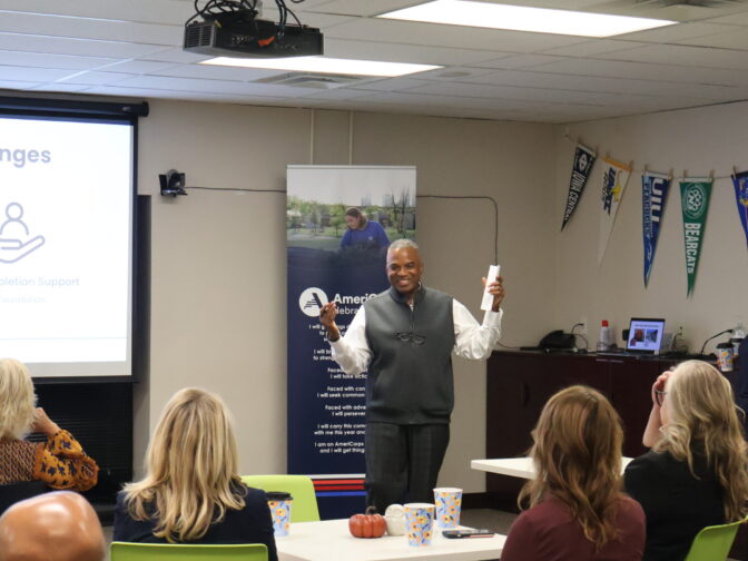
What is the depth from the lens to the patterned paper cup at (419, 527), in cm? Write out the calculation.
Edge pixels: (419, 503), (419, 546)
Physical size parallel to the image plane ≈ 13.0 cm
Size in pixels = 546 - 503 = 43 px
Focal length ≈ 1230 px
Depth = focal length · physical size / size in pixels = 1230 · 13.0 / 43 = 371.9 cm
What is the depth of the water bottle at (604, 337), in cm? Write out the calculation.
Edge pixels: (607, 319), (601, 351)
Physical size parallel to the image plane ≈ 22.2 cm
Size in pixels = √((607 - 601)² + (351 - 319)²) = 33 px
Depth = focal length · physical size / size in pixels = 1230 · 22.2 / 33 = 827.5 cm
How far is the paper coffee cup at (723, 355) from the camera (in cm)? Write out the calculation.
Edge pixels: (724, 342), (726, 372)
Physical size parallel to the image plane ≈ 18.0 cm
Size in pixels = √((726 - 724)² + (372 - 342)²) = 30 px
Depth = focal length · physical size / size in pixels = 1230 · 18.0 / 30 = 738.0 cm
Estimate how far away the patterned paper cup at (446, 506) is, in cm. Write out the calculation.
Edge pixels: (447, 487), (447, 529)
Physical size parallel to the image plane ≈ 13.8 cm
Size in pixels = 529 - 487 = 42 px
Depth = focal length · physical size / size in pixels = 1230 · 13.8 / 42 = 404.1 cm
